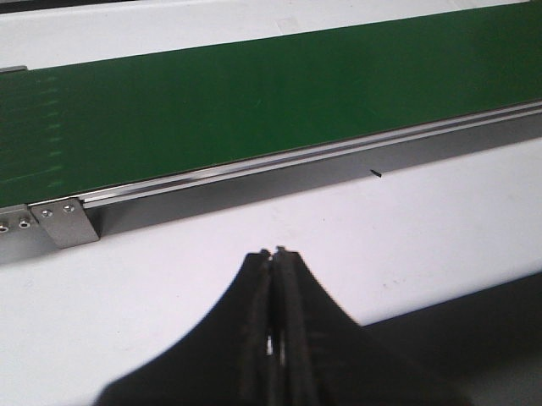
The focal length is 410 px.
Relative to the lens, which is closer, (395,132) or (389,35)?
(395,132)

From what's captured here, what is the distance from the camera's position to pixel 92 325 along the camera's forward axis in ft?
1.08

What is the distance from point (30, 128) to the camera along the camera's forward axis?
1.143ft

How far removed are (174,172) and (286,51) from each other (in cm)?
18.5

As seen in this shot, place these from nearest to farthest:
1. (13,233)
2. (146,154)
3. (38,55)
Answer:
(146,154) < (13,233) < (38,55)

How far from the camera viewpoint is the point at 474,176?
1.458 ft

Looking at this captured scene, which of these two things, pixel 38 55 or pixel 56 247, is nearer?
pixel 56 247

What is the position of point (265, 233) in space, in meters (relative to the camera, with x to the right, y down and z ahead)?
(-0.006, 0.046, 0.388)

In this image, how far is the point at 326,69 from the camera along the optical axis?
0.42 m

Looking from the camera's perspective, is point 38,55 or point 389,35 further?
point 38,55

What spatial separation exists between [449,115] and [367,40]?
0.12 m

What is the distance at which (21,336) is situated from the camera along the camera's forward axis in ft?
1.05

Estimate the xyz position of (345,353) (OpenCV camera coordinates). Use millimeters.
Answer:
(12, 28, 69)

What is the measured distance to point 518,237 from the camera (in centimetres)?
40.5

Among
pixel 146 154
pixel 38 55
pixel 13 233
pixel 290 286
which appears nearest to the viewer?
pixel 290 286

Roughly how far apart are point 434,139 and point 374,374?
1.470ft

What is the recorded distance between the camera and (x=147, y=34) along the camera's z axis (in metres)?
0.54

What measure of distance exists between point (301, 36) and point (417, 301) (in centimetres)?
28.8

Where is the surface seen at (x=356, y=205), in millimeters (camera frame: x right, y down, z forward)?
(84, 22, 412)

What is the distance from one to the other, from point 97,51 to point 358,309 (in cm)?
42.2

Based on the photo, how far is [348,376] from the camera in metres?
0.06

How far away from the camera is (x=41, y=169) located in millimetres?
327

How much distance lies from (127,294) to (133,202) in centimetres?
9.0
